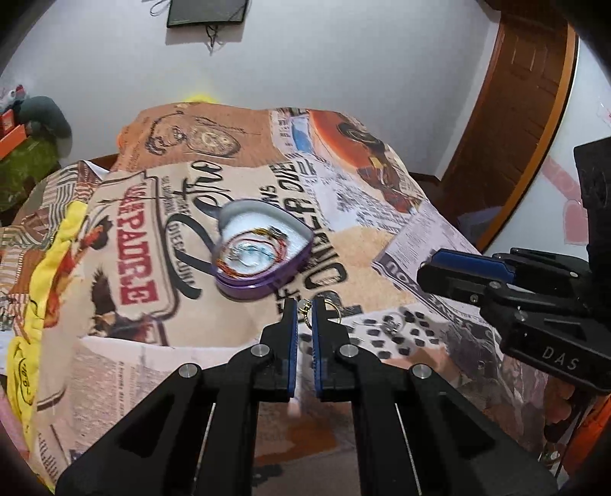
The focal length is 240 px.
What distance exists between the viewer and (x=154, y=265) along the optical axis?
0.666ft

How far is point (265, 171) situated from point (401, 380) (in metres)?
0.358

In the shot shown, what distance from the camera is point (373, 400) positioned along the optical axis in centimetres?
5.6

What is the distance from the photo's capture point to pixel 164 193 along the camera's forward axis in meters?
0.290

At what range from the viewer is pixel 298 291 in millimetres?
208

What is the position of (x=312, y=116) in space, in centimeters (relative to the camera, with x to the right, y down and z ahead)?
(2.0, -40.9, 66.4)

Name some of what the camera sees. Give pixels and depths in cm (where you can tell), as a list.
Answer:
- purple heart-shaped tin (248, 288): 19.8 cm
- wooden door (508, 115)
- bedspread (126, 366): 12.3 cm

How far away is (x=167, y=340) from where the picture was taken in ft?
0.520

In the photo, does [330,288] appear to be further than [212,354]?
Yes

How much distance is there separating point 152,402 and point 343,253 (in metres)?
0.212

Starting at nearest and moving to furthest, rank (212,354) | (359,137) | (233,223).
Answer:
1. (212,354)
2. (233,223)
3. (359,137)

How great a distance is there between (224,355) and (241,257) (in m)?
0.091

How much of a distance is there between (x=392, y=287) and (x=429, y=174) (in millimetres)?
2261

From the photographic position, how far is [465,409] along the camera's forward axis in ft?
0.144

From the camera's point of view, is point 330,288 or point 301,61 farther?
point 301,61

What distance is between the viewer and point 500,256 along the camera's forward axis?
11.9cm

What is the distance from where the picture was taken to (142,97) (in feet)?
2.832

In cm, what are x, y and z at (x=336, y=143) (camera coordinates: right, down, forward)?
(8.7, -29.3, 62.1)
